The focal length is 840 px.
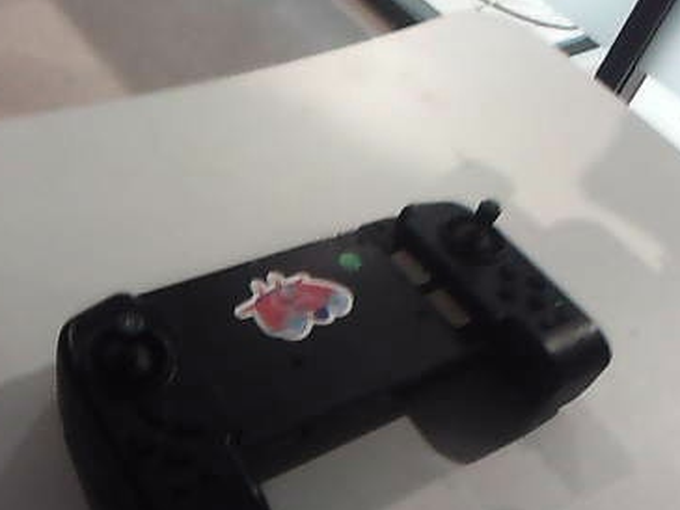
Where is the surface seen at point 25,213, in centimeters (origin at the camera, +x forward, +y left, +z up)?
(37.4, 14.3, 1.9)

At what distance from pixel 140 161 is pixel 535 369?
0.214 meters

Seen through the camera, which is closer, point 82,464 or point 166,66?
point 82,464

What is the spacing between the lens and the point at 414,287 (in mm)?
372

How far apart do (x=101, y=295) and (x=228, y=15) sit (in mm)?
1631

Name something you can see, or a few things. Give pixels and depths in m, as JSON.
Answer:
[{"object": "stick", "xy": [135, 352], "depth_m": 0.291}, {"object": "controller", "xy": [315, 360], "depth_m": 0.328}]

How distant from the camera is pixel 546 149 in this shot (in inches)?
20.81

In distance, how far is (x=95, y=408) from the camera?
274mm

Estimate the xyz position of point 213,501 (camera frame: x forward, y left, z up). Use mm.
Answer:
(261, 39, -77)

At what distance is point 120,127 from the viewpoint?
43.3 centimetres

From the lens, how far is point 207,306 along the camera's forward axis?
1.085ft

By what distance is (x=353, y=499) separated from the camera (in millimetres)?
324

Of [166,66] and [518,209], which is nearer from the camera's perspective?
[518,209]

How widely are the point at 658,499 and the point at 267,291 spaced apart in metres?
0.185

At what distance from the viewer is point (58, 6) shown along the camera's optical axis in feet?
5.682

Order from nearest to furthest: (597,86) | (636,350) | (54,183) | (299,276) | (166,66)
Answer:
(299,276) → (54,183) → (636,350) → (597,86) → (166,66)

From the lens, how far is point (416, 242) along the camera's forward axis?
384 millimetres

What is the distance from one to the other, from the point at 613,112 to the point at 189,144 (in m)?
0.296
